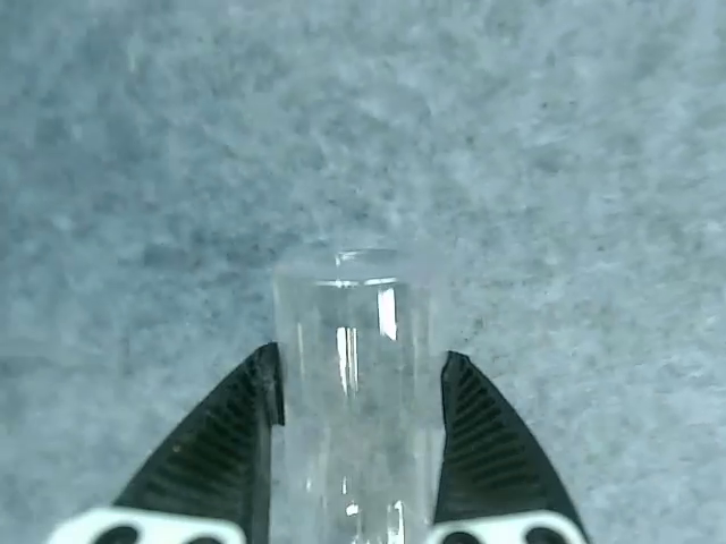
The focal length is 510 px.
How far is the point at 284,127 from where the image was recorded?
5.05 inches

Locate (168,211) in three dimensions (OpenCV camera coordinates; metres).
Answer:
(-0.054, -0.016, 0.134)

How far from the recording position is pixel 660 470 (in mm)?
154

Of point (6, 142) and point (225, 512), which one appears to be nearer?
point (225, 512)

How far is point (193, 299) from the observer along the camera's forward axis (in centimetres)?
14.0

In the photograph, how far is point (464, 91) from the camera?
0.126 m

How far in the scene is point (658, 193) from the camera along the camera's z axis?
13.2cm

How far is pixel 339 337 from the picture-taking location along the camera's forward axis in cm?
13.3

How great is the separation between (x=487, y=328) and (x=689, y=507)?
0.284ft

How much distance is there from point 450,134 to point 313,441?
8.9cm

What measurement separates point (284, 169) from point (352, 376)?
0.186ft

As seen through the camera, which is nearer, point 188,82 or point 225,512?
point 225,512

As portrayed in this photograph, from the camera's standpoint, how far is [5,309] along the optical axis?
142 millimetres

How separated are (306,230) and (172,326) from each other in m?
0.047

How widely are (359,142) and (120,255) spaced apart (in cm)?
7.0

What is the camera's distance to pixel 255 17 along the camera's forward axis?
12.2 cm

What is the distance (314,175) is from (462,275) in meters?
0.047

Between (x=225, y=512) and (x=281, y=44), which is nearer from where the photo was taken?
(x=225, y=512)

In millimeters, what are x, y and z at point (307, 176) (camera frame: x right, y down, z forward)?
(-17, -25, 131)

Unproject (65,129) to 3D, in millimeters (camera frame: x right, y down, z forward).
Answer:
(-78, -36, 129)

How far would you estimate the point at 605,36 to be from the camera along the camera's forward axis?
12.2 centimetres
